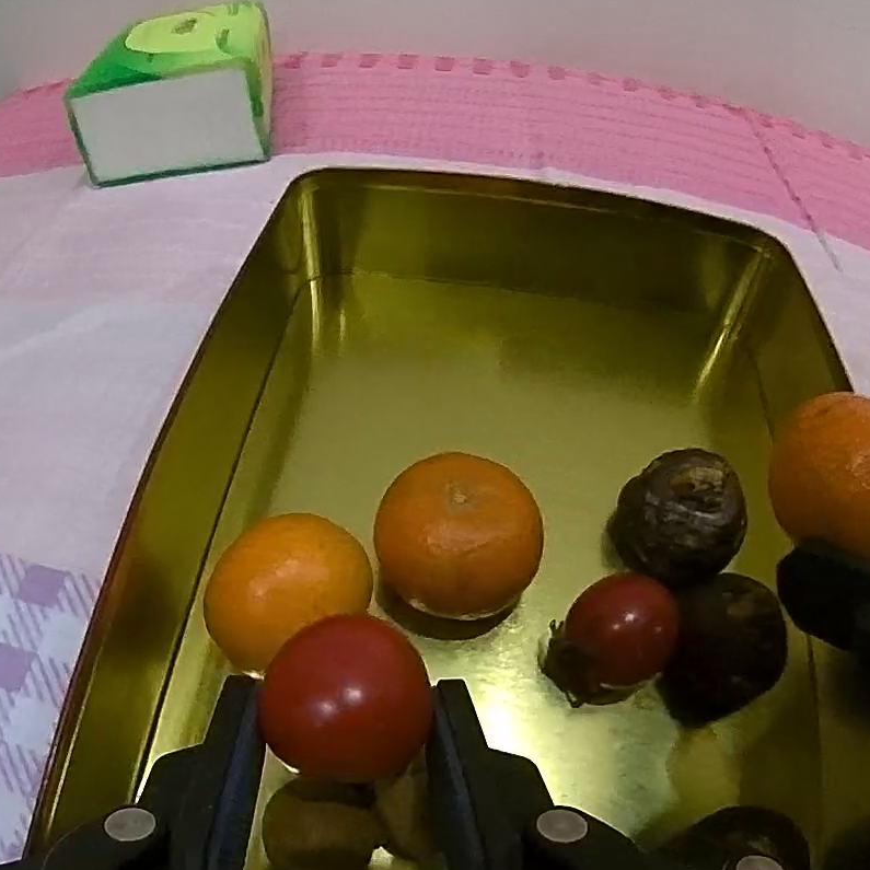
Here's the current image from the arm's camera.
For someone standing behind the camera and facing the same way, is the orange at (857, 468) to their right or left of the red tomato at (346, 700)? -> Right
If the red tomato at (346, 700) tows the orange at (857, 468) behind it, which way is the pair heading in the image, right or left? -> Left
